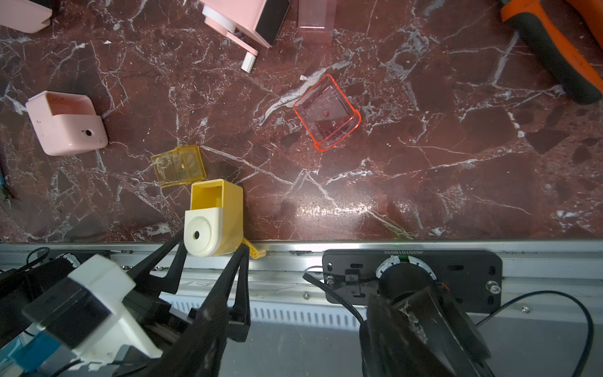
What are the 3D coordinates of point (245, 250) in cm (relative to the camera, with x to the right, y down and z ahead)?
(-5.8, 6.8, 24.0)

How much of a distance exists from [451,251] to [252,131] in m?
0.28

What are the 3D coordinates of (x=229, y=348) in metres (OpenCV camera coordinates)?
(-0.118, 0.266, 0.371)

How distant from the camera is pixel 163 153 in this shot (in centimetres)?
32.2

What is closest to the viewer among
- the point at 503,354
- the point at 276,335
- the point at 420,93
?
the point at 420,93

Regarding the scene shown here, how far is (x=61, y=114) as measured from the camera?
0.29 meters

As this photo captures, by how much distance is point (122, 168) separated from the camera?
0.35m

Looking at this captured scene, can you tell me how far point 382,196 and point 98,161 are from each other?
1.515 feet

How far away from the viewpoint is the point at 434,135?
23.3cm

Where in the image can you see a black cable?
(335, 297)

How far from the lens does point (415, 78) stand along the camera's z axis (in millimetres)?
227

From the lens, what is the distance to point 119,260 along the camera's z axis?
40.4 cm

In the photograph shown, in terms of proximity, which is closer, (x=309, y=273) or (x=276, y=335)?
(x=309, y=273)

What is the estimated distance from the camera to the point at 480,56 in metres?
0.21

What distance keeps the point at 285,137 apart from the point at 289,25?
119 millimetres

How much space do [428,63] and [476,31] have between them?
46 mm

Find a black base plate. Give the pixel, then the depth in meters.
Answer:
(463, 268), 0.250 meters

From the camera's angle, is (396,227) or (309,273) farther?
(309,273)

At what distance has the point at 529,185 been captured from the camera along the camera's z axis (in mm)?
222
